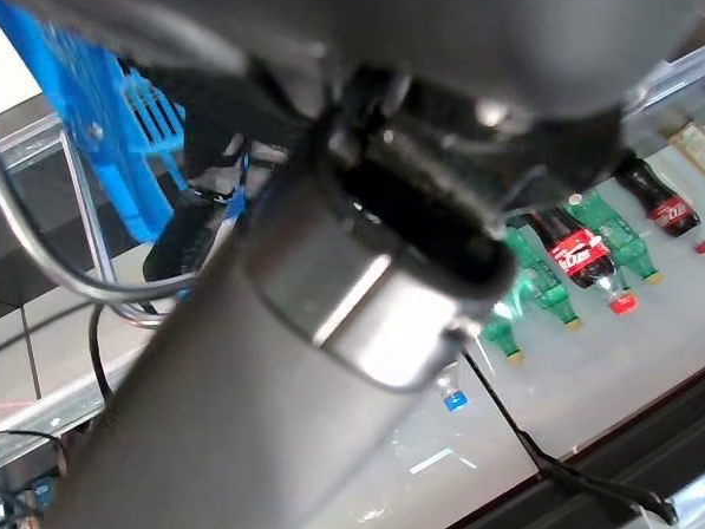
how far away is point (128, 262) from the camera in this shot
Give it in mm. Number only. 715
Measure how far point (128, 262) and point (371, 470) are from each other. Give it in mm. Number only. 631
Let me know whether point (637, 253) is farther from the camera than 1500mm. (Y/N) N.
